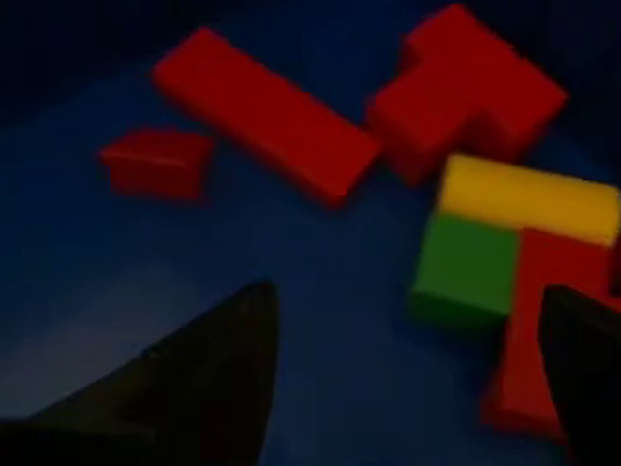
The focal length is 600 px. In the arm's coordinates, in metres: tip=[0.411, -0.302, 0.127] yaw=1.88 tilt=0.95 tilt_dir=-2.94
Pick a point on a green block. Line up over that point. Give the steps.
Green block: pixel (463, 288)
Going straight down, the gripper lands at: (339, 431)
Gap right in the image: about 0.034 m
Gap up in the image: about 0.037 m
Image right, in the arm's axes = (cos(yaw), sin(yaw)) = (cos(1.88), sin(1.88)) = (-0.304, 0.953)
Image up, in the arm's axes = (-sin(yaw), cos(yaw)) = (-0.953, -0.304)
Move = gap right * image right + gap up * image up = 0.034 * (-0.304, 0.953) + 0.037 * (-0.953, -0.304) = (-0.046, 0.021) m
Target = tip + move = (0.411, -0.302) + (-0.046, 0.021) = (0.365, -0.281) m
Length of the move = sqrt((-0.046)^2 + 0.021^2) = 0.051 m
Lined up before the move (within 0.02 m)? 0.051 >= 0.02, so no
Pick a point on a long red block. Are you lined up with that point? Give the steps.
Long red block: pixel (561, 260)
Going straight down, the gripper lands at: (339, 431)
Gap right in the image: about 0.065 m
Gap up in the image: about 0.045 m
Image right, in the arm's axes = (cos(yaw), sin(yaw)) = (cos(1.88), sin(1.88)) = (-0.304, 0.953)
Image up, in the arm's axes = (-sin(yaw), cos(yaw)) = (-0.953, -0.304)
Move = gap right * image right + gap up * image up = 0.065 * (-0.304, 0.953) + 0.045 * (-0.953, -0.304) = (-0.063, 0.048) m
Target = tip + move = (0.411, -0.302) + (-0.063, 0.048) = (0.348, -0.254) m
Length of the move = sqrt((-0.063)^2 + 0.048^2) = 0.079 m
Lined up (within 0.02 m)? 0.079 >= 0.02, so no
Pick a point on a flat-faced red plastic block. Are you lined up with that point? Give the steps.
Flat-faced red plastic block: pixel (299, 137)
Going straight down, the gripper lands at: (339, 431)
Gap right in the image: about -0.020 m
Gap up in the image: about 0.099 m
Image right, in the arm's axes = (cos(yaw), sin(yaw)) = (cos(1.88), sin(1.88)) = (-0.304, 0.953)
Image up, in the arm's axes = (-sin(yaw), cos(yaw)) = (-0.953, -0.304)
Move = gap right * image right + gap up * image up = -0.020 * (-0.304, 0.953) + 0.099 * (-0.953, -0.304) = (-0.088, -0.049) m
Target = tip + move = (0.411, -0.302) + (-0.088, -0.049) = (0.323, -0.351) m
Length of the move = sqrt((-0.088)^2 + (-0.049)^2) = 0.101 m
Lined up (within 0.02 m)? 0.101 >= 0.02, so no
